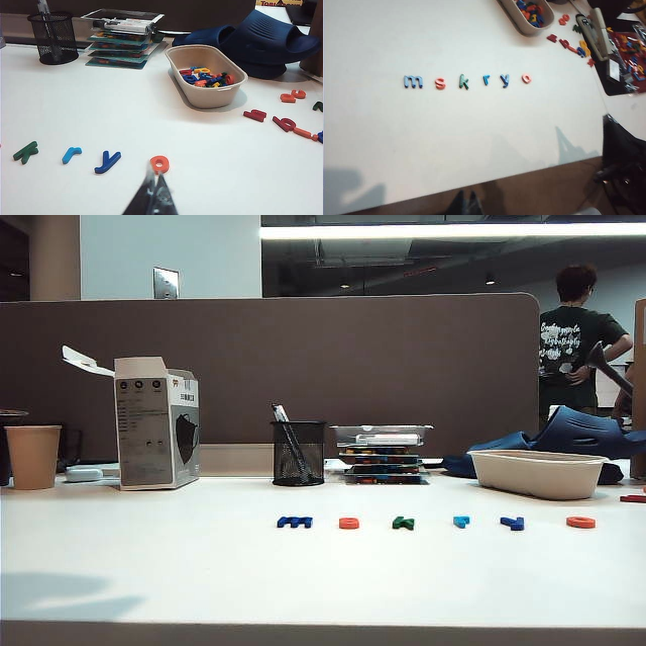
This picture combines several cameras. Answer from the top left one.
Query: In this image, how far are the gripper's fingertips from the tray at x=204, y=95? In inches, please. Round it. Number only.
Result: 12
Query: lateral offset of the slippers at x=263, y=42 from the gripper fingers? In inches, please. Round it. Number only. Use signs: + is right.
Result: +7
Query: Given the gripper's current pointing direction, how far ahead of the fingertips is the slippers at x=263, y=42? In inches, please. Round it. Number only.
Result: 16
